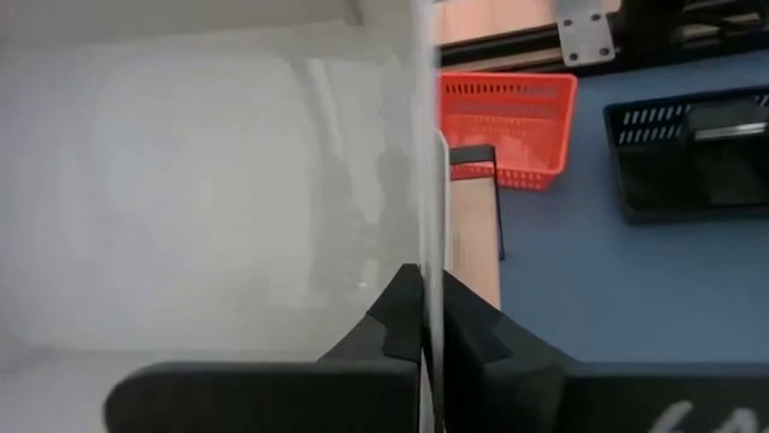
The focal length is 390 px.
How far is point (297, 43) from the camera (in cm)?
18.1
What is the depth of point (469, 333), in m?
0.068
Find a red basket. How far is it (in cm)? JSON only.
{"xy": [506, 110], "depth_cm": 43.9}
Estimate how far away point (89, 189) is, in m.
0.194
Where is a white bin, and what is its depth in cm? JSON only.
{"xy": [214, 120], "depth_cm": 18.6}
